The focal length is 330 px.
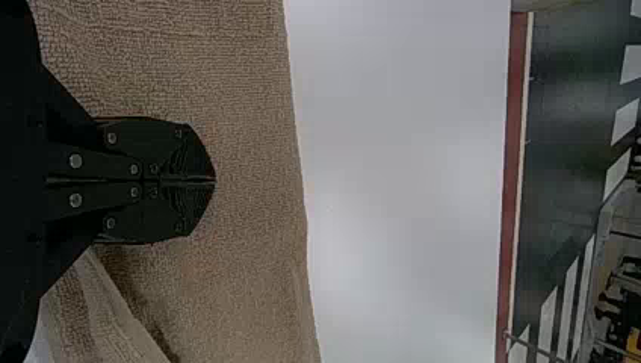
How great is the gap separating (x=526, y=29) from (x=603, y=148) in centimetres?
291.7

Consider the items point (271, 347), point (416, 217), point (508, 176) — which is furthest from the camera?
point (508, 176)

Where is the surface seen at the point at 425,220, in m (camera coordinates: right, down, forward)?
(0.114, 0.043, 0.355)

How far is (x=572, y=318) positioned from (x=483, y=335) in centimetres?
505.6

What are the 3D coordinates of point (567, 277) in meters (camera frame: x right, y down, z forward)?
(2.931, 1.158, 3.843)

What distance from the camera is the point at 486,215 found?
0.449 meters

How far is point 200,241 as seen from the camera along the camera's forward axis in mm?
192

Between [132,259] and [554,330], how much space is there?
15.976 feet

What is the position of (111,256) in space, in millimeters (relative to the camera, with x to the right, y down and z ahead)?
(-107, 39, 165)

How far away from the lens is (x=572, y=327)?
14.101 ft

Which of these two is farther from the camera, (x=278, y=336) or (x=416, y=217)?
(x=416, y=217)

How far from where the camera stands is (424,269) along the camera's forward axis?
14.48 inches

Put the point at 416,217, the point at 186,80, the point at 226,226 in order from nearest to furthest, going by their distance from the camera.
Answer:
the point at 186,80 → the point at 226,226 → the point at 416,217

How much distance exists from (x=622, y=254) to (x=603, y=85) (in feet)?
12.460

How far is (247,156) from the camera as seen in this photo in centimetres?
20.4

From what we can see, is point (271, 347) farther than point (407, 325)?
No

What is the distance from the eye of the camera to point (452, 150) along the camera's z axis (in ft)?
1.208

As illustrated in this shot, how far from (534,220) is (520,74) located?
133.1 centimetres

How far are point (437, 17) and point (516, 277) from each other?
3.109 metres

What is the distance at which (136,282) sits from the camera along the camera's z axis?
174 millimetres

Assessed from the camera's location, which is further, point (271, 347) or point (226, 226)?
point (271, 347)

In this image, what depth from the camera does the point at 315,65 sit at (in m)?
0.234

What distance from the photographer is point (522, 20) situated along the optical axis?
2.204m
